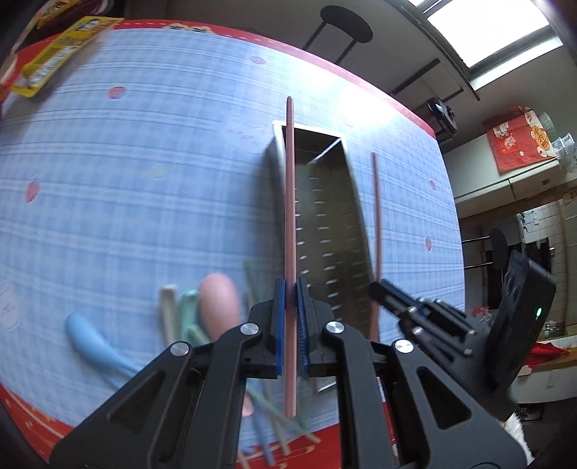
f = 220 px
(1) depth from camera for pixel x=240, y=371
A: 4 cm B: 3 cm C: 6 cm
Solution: C
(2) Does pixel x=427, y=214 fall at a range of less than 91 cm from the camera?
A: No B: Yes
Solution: B
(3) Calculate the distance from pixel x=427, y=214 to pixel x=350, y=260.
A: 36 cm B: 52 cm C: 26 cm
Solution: C
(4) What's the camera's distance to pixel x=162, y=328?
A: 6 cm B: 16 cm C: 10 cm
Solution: B
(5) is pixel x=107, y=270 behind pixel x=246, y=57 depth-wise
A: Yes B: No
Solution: B
